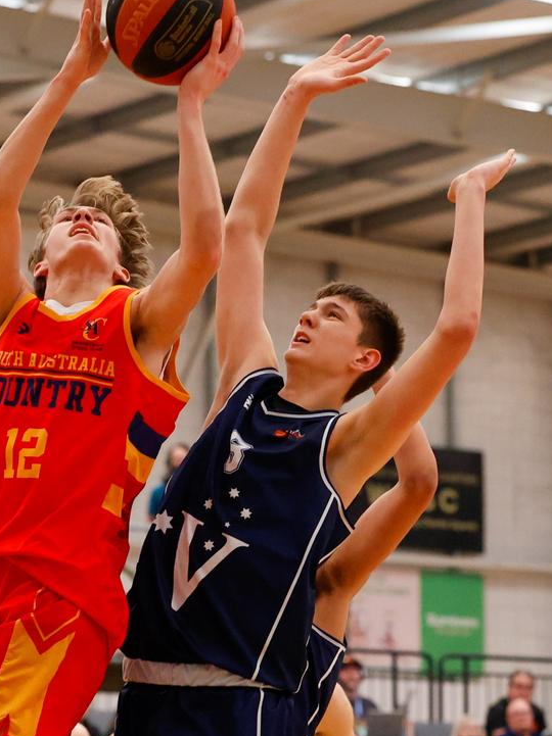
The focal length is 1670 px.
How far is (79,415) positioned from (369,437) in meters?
0.73

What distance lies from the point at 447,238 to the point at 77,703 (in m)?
18.2

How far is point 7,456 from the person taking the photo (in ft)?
13.2

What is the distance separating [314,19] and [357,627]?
7.80 metres

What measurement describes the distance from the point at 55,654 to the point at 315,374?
3.57 ft

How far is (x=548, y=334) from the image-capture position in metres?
22.8

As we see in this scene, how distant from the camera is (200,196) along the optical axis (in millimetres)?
4167

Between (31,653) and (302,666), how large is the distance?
72 centimetres

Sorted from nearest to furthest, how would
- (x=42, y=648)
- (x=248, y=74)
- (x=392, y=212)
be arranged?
(x=42, y=648) → (x=248, y=74) → (x=392, y=212)

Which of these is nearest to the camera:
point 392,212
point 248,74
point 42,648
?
point 42,648

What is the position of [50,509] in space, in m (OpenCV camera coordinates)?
(-0.53, 0.34, 3.93)

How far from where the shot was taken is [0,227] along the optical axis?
4.24 meters

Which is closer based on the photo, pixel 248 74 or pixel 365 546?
pixel 365 546

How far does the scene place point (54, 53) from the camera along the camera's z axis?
14455 millimetres

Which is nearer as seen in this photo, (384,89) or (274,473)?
(274,473)

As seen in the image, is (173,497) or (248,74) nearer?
(173,497)

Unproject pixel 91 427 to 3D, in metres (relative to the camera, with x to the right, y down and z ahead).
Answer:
(-0.45, 0.14, 4.04)

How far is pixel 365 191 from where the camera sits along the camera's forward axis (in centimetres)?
1952

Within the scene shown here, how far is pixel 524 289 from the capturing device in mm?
22311

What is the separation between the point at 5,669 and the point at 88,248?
1.11 metres

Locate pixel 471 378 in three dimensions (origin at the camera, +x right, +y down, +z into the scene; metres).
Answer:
(2.57, 0.13, 21.96)

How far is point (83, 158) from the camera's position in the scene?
18.6m

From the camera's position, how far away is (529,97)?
17070 millimetres
